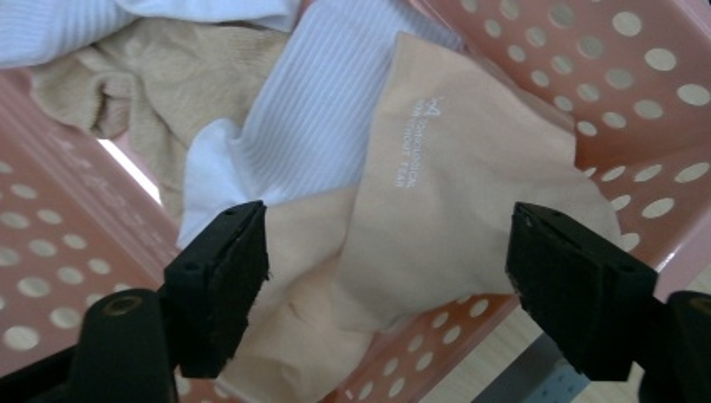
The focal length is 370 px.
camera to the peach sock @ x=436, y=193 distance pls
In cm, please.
13.5cm

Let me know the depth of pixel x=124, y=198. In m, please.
0.175m

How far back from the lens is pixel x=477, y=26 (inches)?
6.4in

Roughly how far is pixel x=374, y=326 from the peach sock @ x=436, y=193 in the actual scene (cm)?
6.5cm

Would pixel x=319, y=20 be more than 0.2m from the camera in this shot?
No

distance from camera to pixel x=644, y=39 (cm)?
11.0cm

